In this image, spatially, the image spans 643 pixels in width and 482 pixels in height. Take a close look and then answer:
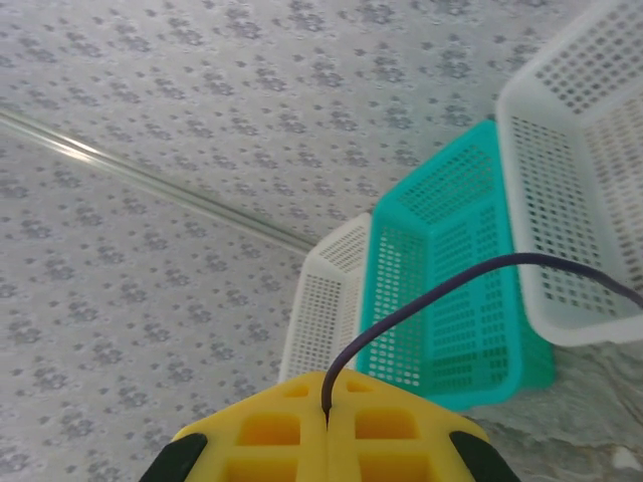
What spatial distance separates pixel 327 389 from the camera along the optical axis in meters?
0.076

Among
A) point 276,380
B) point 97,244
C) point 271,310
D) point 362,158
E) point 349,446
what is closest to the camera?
point 349,446

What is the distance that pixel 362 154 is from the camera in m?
0.683

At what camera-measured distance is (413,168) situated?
693 millimetres

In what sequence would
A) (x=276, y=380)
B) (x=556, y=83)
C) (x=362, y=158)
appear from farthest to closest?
(x=276, y=380)
(x=362, y=158)
(x=556, y=83)

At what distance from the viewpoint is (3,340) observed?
619mm

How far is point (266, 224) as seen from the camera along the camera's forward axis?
36.12 inches

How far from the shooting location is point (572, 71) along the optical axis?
456mm

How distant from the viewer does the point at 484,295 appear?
1.741 ft

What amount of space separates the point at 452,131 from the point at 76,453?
77.6 cm

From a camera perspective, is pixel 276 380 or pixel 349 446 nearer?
pixel 349 446

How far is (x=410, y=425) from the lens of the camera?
70mm

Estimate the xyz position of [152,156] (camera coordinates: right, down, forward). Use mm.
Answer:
(-342, -171, 782)

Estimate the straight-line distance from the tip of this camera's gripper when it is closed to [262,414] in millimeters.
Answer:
25

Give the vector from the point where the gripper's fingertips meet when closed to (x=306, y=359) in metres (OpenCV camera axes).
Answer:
(-0.034, 0.206, 0.706)

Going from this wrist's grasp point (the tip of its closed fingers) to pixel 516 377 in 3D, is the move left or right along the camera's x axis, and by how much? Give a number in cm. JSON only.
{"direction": "right", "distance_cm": 16.5}

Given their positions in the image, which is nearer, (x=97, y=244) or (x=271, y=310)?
(x=97, y=244)

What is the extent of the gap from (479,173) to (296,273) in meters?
0.493

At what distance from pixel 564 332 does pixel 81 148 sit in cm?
85.6

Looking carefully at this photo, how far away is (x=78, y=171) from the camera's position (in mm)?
775

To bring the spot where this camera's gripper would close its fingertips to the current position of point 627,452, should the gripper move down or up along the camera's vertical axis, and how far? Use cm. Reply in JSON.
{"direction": "down", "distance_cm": 14.6}

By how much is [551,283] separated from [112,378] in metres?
0.683

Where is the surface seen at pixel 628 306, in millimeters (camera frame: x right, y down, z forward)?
(289, 62, 367)

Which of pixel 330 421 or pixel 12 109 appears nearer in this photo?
pixel 330 421

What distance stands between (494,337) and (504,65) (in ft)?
1.147

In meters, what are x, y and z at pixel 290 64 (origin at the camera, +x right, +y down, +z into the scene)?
(-0.045, -0.251, 0.554)

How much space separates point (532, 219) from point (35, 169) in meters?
0.840
